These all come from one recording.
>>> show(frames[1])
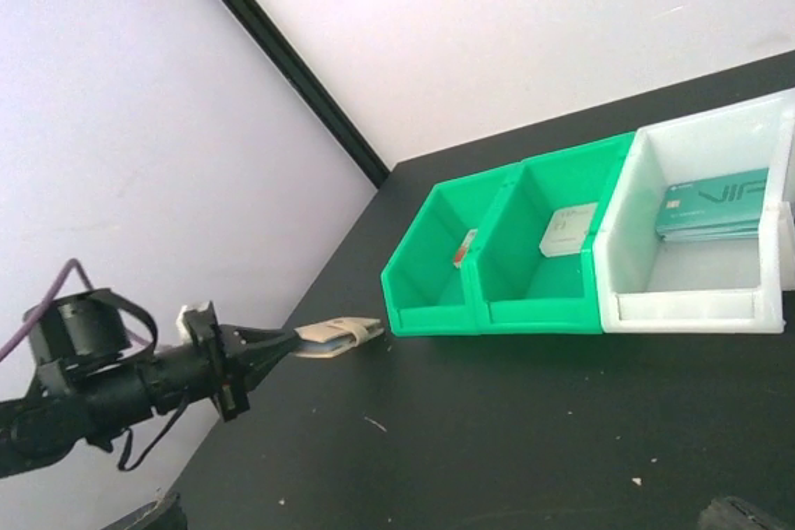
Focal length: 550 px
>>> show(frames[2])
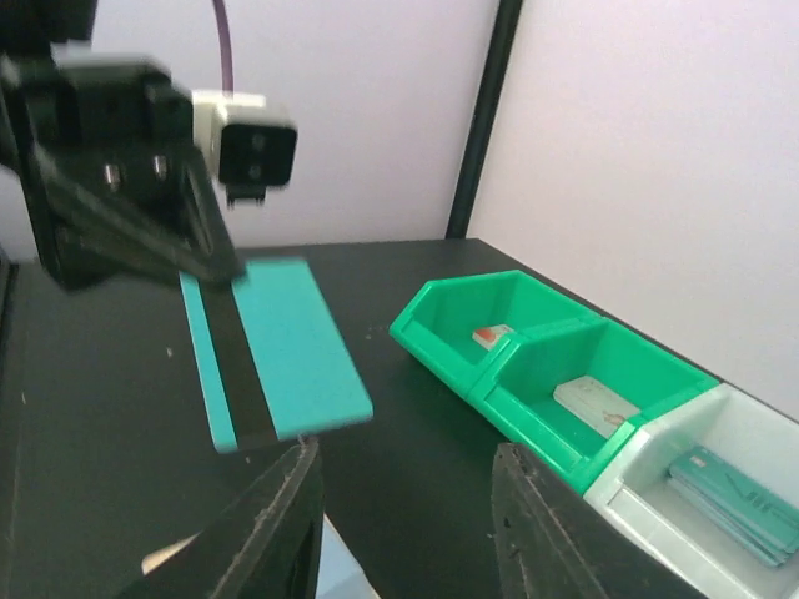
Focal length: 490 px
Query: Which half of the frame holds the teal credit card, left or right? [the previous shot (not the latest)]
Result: Right.
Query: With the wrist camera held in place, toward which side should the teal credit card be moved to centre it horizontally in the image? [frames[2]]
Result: Right.
